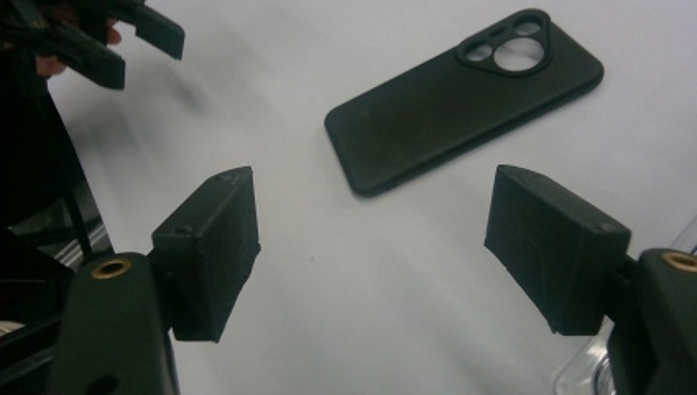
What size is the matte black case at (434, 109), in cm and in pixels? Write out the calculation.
Physical span ≈ 16.1 cm
Edges: (338, 157), (573, 41)
Span in the image = √((573 - 338)² + (157 - 41)²) = 262 px
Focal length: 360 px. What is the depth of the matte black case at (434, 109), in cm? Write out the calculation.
Distance from the camera = focal length · physical span / span in the image = 360 · 16.1 / 262 = 22.1 cm
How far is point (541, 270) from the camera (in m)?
0.085
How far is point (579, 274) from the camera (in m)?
0.073
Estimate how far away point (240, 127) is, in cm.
29.3
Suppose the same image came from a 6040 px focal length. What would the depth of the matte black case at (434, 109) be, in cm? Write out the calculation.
Distance from the camera = focal length · physical span / span in the image = 6040 · 16.1 / 262 = 371.2 cm
